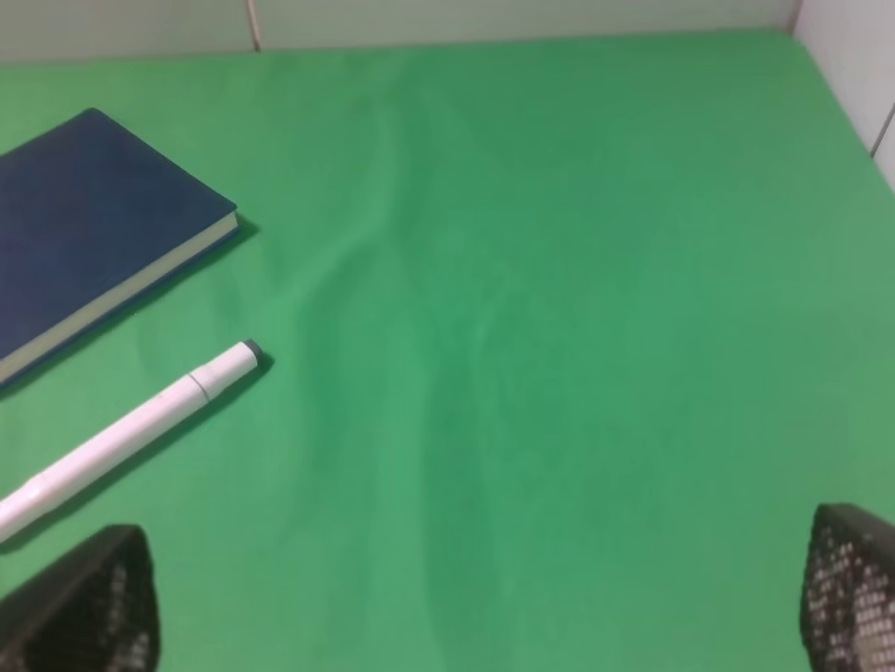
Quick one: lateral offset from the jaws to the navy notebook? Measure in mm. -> left 206 millimetres
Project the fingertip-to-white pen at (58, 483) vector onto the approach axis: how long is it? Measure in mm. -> 238 millimetres
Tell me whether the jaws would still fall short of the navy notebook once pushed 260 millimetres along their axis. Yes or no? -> yes
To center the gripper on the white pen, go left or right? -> left
